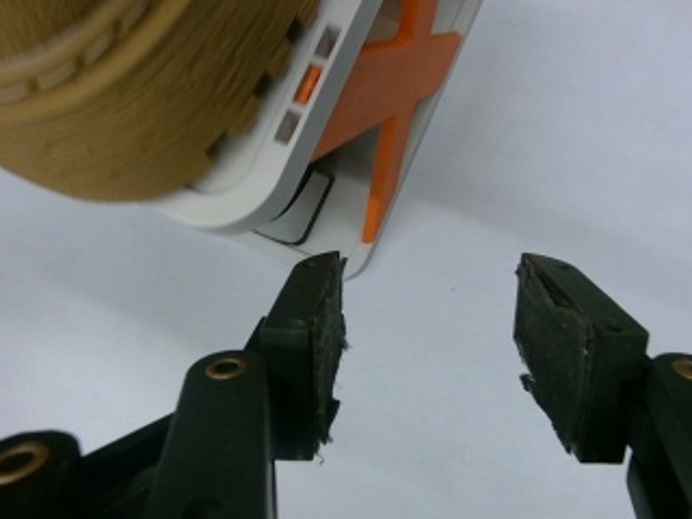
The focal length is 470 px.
### How big is the depth gap between the matching brace at (392, 98) and the surface at (671, 435)?
151 mm

### Depth to the surface at (628, 411), please.
70 mm

### Tell me if the surface at (470, 180) is beyond 230 mm from the camera.
Yes

